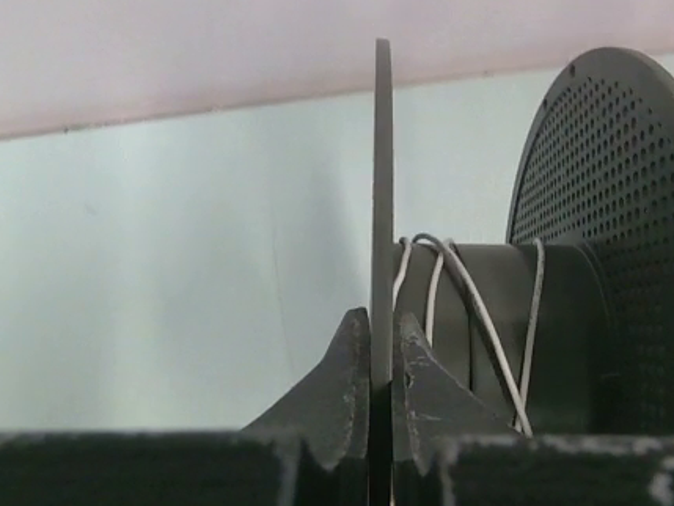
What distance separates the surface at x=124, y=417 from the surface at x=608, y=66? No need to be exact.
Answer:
400 mm
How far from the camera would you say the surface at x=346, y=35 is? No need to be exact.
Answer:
505 mm
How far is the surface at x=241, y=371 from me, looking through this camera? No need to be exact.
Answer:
458 mm
